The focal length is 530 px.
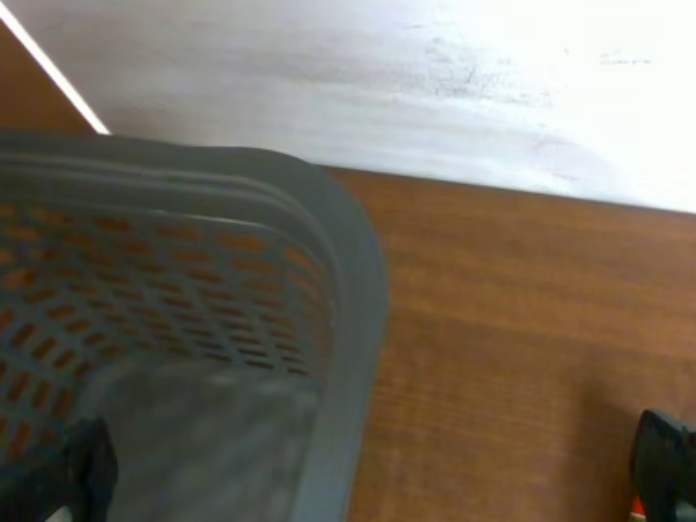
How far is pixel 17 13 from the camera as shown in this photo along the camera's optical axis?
1.633 ft

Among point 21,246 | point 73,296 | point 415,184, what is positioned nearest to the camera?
point 21,246

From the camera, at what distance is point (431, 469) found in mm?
425

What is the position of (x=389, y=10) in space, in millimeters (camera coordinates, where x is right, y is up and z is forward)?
(31, 188, 392)

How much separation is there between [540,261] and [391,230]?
149mm

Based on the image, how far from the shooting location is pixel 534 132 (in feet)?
1.521

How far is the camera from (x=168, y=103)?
56.4 cm

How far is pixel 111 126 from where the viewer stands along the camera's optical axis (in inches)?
24.78

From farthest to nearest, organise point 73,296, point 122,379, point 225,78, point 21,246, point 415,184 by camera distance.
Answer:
point 415,184
point 225,78
point 122,379
point 73,296
point 21,246

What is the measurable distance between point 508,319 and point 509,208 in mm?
121

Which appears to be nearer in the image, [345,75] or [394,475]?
[394,475]

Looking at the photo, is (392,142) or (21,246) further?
(392,142)

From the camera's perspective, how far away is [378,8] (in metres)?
0.393

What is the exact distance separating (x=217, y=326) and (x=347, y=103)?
245 millimetres

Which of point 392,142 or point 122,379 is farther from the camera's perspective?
point 392,142

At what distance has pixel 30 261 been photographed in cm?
34.5

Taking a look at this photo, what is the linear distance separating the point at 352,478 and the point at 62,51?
0.535 m

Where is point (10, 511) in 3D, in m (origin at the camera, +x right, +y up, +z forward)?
(-0.046, -0.034, 0.074)

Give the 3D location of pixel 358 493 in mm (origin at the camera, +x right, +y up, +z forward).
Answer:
(9, -186, 423)

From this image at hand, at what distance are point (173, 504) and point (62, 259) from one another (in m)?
0.206

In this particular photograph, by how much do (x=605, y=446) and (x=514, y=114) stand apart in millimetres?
287

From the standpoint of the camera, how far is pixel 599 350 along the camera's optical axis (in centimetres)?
45.1

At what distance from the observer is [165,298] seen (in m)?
0.351
